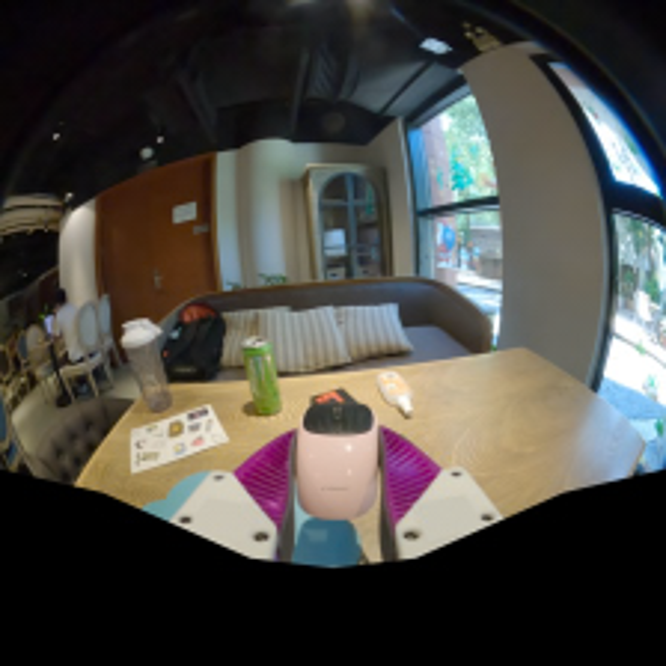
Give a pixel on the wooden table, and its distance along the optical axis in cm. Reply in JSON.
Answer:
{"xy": [492, 417], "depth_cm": 41.4}

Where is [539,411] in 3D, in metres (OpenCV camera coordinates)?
(0.429, 0.165, 0.389)

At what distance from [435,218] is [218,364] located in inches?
81.80

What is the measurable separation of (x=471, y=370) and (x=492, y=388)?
0.10m

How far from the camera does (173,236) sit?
252.5 centimetres

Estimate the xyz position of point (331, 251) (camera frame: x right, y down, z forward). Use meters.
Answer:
(-0.019, -0.809, 2.518)

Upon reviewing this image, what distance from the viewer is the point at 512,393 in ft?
1.54

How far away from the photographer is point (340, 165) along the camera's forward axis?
89.95 inches

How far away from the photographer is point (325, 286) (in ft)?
5.04

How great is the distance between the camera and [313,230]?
2435 millimetres

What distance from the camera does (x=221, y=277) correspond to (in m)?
2.72

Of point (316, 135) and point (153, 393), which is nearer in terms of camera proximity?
point (153, 393)

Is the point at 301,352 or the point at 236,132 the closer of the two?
the point at 301,352

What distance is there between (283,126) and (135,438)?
3157mm

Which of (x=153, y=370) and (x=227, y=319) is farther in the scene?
(x=227, y=319)

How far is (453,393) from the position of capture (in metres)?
0.51

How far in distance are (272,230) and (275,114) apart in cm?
143.9

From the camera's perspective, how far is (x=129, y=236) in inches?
92.18
